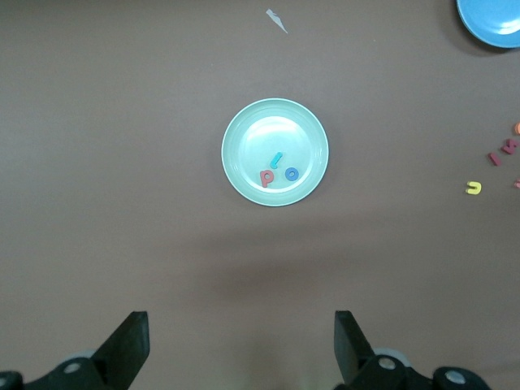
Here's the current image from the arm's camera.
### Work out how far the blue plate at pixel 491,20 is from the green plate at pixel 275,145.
17.5 inches

